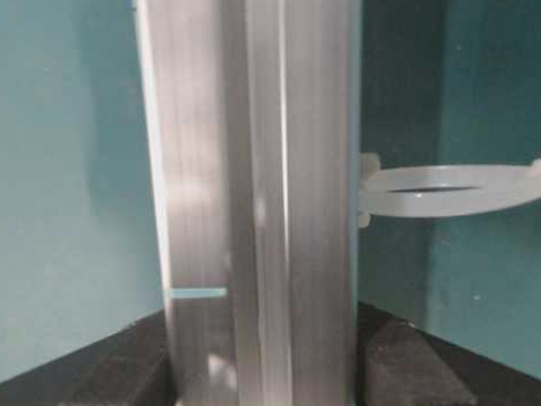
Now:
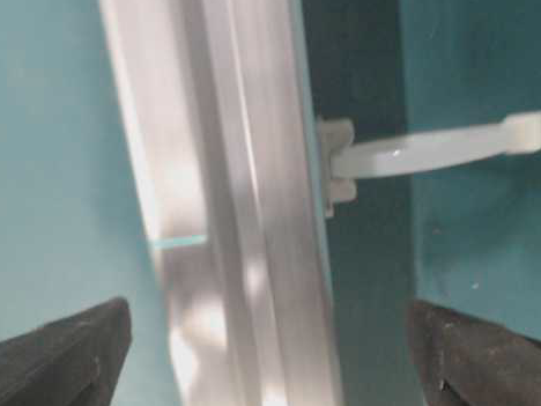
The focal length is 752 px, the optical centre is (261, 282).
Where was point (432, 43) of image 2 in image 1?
[467, 65]
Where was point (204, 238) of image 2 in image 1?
[222, 292]
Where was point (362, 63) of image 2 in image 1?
[391, 78]
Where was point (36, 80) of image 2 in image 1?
[35, 64]
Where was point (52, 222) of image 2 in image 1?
[44, 213]
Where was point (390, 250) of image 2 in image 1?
[396, 268]
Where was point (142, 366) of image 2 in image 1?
hidden
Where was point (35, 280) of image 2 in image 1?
[22, 270]
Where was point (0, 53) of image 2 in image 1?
out of view
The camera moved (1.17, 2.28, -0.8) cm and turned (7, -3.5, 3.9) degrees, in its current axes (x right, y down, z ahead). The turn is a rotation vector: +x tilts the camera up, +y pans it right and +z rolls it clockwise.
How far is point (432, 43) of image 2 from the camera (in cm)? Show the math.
Match in image 1: (467, 65)
Lens distortion: small
Without the rotation = (467, 65) rotated by (-7, 3.5, -3.9) degrees = (499, 144)
Disparity in y = 144 - 43 = 101 px
Pixels from centre = 144 - 282 = -138 px
Depth = (focal length * move down - pixels from centre * move ahead) / disparity = (752 * 2.28 - (-138) * (-0.8)) / 101 = (1714.56 - 110.4) / 101 = 1604.16 / 101 = 15.9 cm
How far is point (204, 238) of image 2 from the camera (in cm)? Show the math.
Match in image 1: (222, 292)
Lens distortion: small
Without the rotation = (222, 292) rotated by (-7, 3.5, -3.9) degrees = (272, 385)
Disparity in y = 385 - 238 = 147 px
Pixels from centre = 385 - 282 = 103 px
Depth = (focal length * move down - pixels from centre * move ahead) / disparity = (752 * 2.28 - 103 * (-0.8)) / 147 = (1714.56 - (-82.4)) / 147 = 1796.96 / 147 = 12.2 cm
